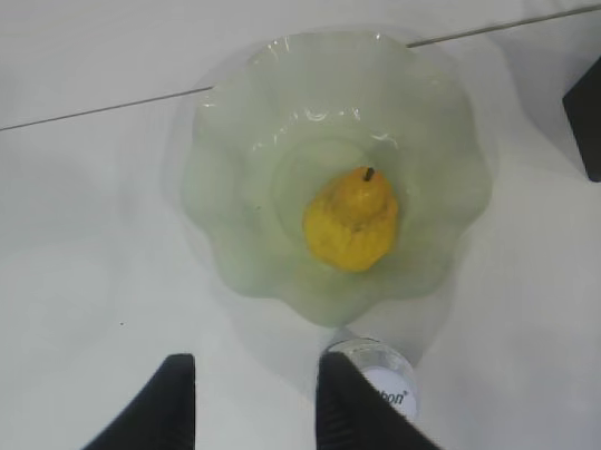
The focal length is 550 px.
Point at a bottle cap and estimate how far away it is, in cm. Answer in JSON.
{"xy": [387, 380], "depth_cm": 24.2}
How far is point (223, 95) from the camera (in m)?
0.42
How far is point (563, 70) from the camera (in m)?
0.44
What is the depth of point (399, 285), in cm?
38.2
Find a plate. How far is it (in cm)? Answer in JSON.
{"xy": [221, 179], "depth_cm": 42.7}
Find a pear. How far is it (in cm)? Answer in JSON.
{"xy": [350, 221], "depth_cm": 36.8}
